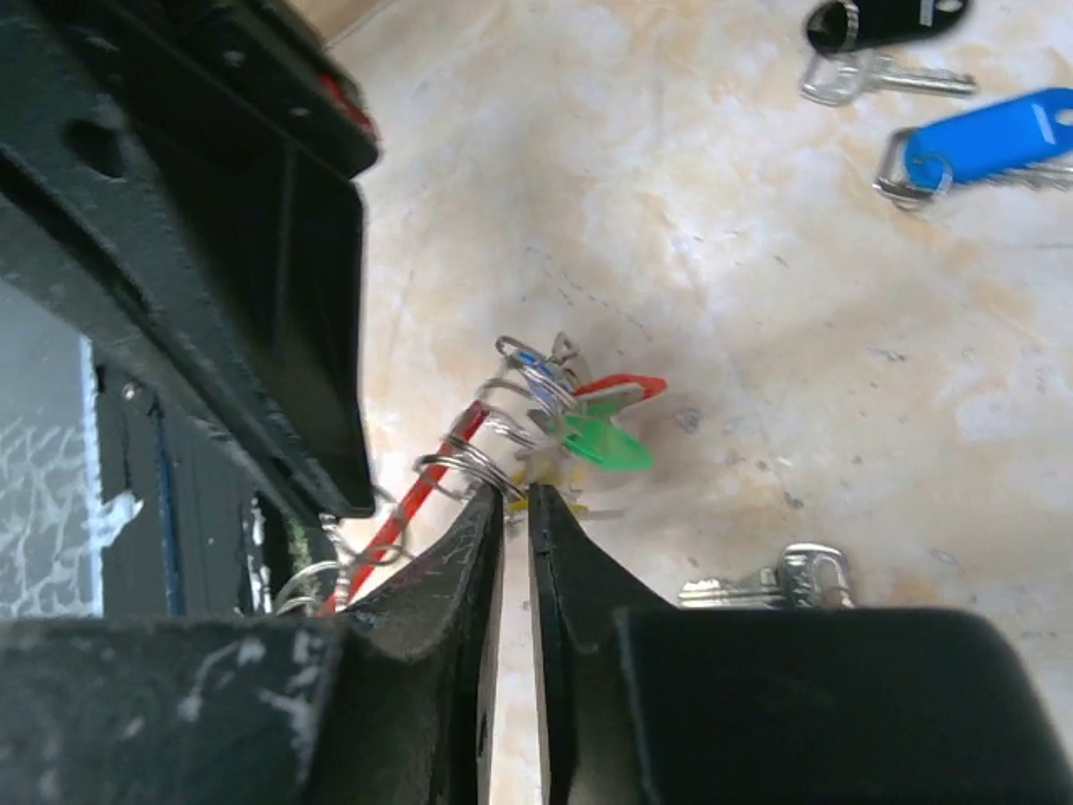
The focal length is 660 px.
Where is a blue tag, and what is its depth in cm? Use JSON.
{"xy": [963, 150], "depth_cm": 19.6}
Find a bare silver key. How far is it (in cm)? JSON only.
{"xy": [865, 71], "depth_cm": 21.7}
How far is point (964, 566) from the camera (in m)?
0.184
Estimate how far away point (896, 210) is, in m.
0.207
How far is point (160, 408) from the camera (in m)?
0.355
